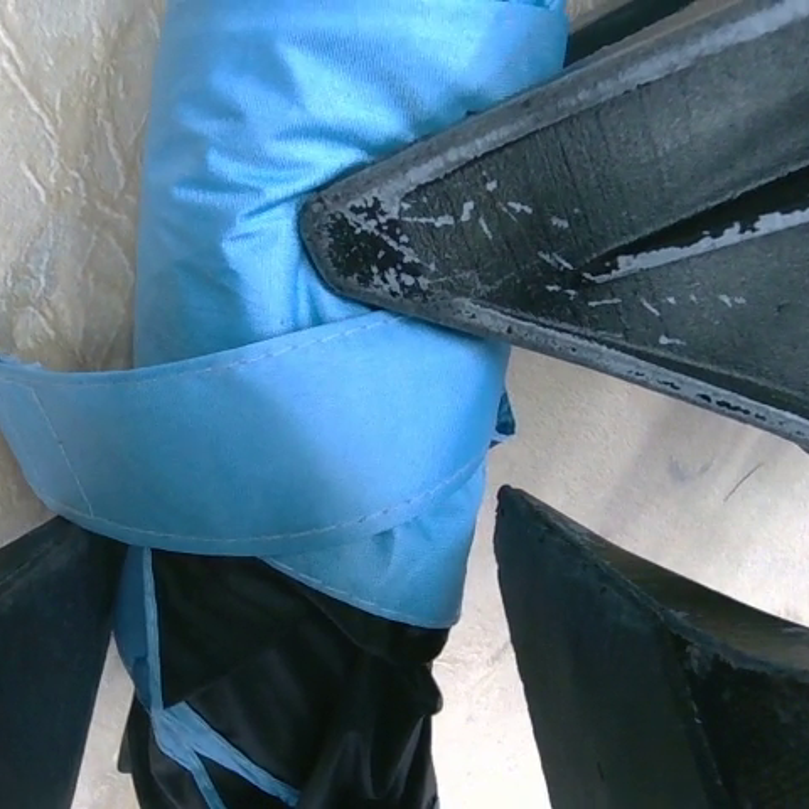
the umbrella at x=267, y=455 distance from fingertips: 4.7 cm
